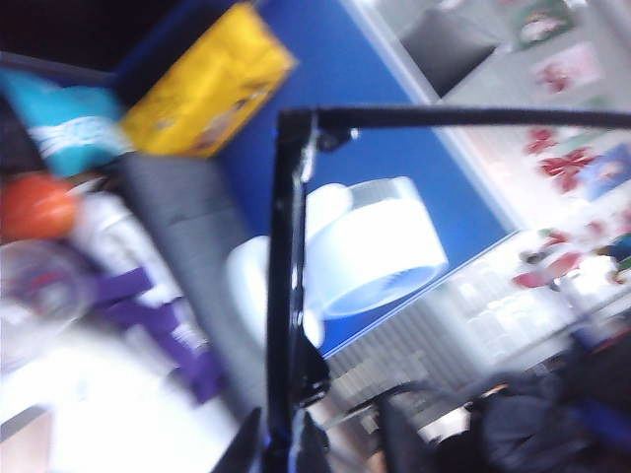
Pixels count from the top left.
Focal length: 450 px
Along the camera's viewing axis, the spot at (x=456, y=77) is 82.5 centimeters out.
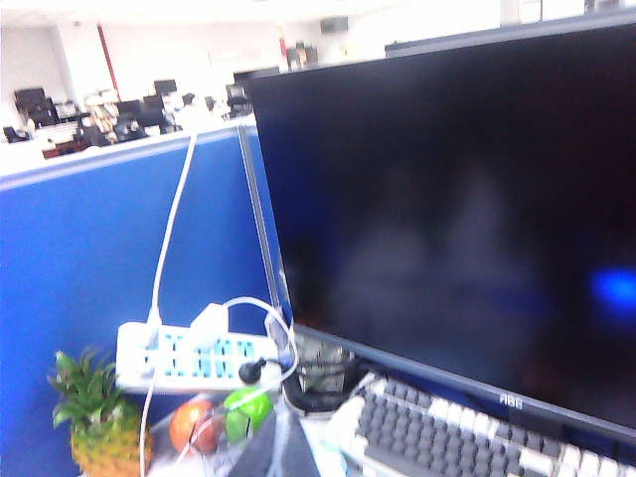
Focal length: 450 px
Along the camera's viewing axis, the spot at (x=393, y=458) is 59.4 centimeters out.
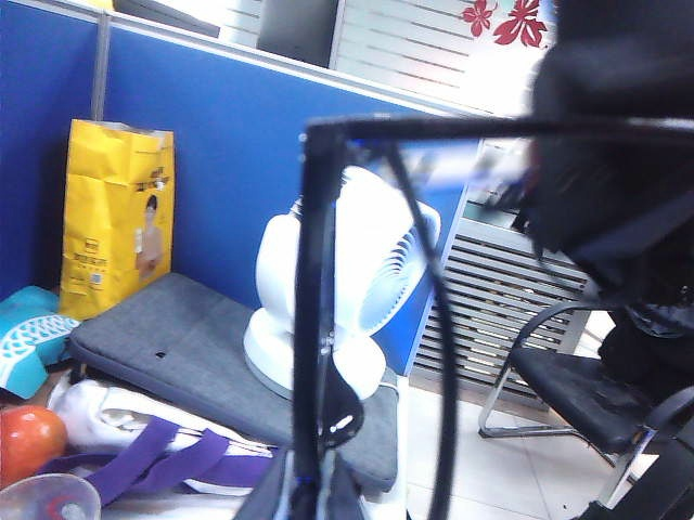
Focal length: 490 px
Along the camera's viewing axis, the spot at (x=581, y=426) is 126.8 centimeters out.
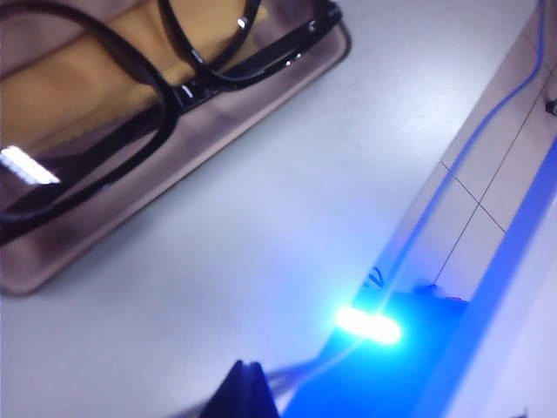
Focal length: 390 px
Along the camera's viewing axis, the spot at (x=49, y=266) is 13.9 centimeters out.
